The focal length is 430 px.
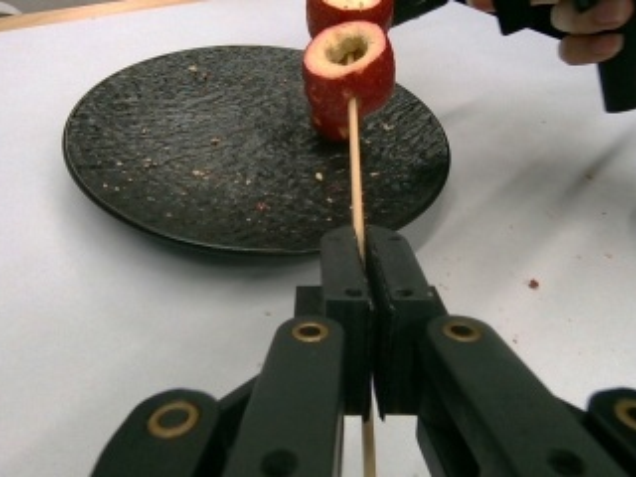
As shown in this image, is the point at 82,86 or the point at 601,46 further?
the point at 82,86

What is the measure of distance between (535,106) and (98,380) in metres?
0.359

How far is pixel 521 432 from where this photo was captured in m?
0.050

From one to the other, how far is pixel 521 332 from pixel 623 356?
0.043 meters

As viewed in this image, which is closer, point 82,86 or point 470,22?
point 82,86

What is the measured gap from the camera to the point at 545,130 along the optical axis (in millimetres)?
322

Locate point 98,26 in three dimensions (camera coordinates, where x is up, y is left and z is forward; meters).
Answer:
(0.182, 0.189, 0.367)

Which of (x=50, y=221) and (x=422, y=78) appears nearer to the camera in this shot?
(x=50, y=221)

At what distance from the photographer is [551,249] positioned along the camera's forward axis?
22.9 cm

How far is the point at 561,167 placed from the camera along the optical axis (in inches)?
11.31

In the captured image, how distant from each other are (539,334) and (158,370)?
15.9 centimetres

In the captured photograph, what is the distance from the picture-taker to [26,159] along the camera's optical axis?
234 mm

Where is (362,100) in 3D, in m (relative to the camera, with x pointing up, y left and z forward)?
(0.057, -0.018, 0.178)

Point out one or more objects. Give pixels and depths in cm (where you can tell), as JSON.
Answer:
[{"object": "plate", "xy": [193, 150], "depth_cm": 23.9}, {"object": "skewer", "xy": [356, 169]}]

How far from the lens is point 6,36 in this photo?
1.099 ft

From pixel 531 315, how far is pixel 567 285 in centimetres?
3.2

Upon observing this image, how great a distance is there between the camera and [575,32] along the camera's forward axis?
222 millimetres

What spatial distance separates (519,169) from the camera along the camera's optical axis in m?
0.280
